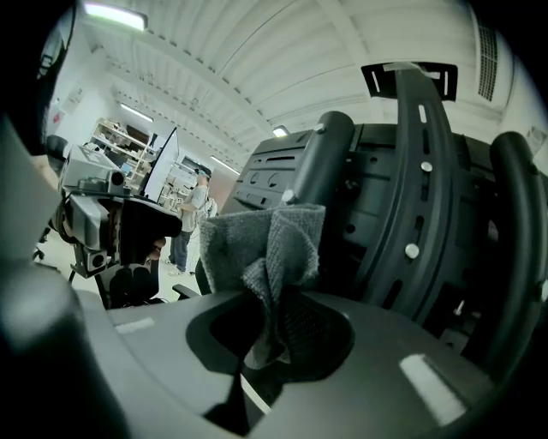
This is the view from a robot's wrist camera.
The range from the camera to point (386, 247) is 91 millimeters.
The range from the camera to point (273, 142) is 502 millimeters.
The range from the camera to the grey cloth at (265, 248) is 97 millimeters.
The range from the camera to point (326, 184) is 118 millimeters.
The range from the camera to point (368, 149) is 224 millimeters.
